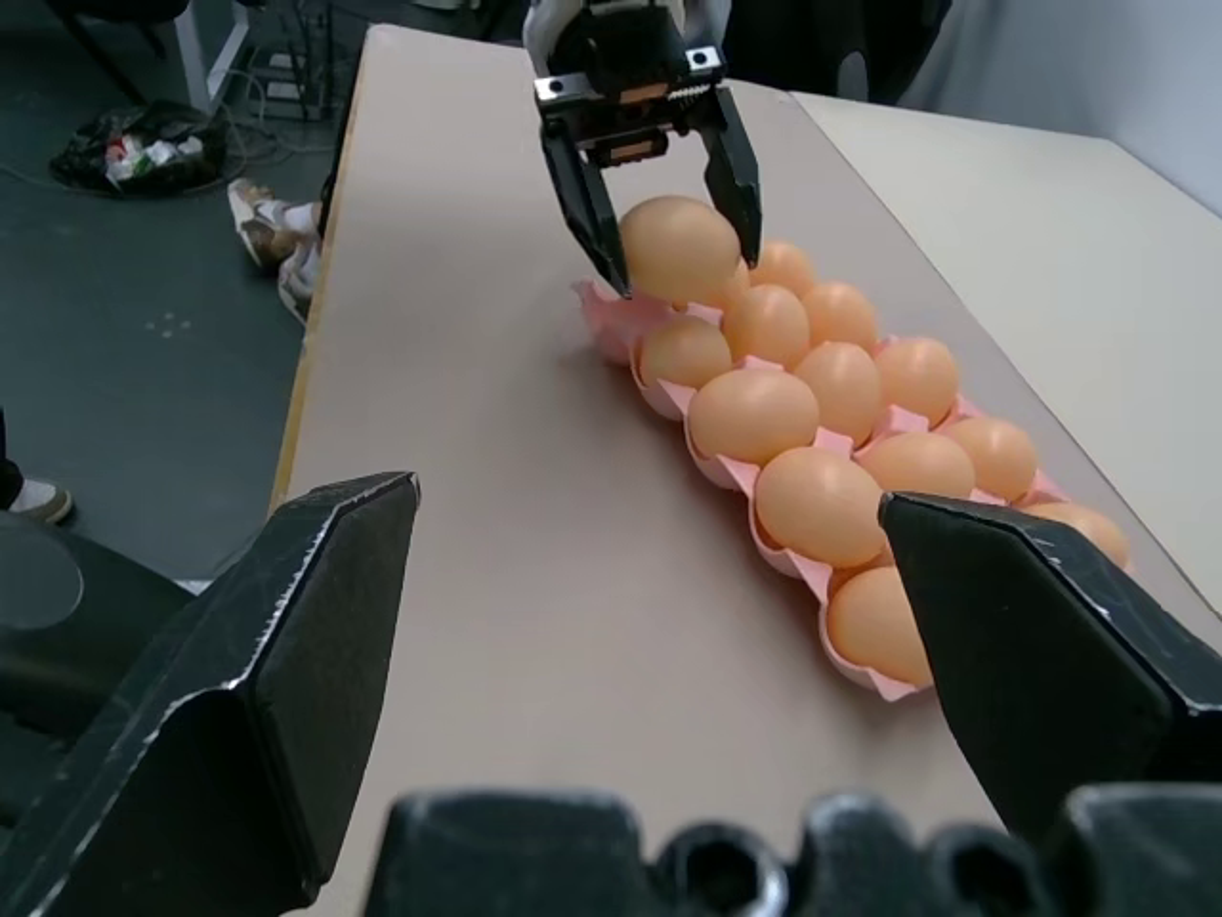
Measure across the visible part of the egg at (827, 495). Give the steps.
True size ≈ 3.8 cm
Edge pixels: (802, 555), (844, 456)
Size in pixels = sqrt((844 - 802)^2 + (555 - 456)^2) = 108 px
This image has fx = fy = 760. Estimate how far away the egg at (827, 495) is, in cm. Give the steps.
Depth = focal length * true size / size in pixels = 760 * 3.8 / 108 = 26.7 cm
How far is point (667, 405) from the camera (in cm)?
30.2
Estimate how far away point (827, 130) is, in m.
0.653
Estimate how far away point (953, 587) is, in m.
0.085
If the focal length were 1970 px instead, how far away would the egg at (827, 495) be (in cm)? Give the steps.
Depth = focal length * true size / size in pixels = 1970 * 3.8 / 108 = 69.3 cm
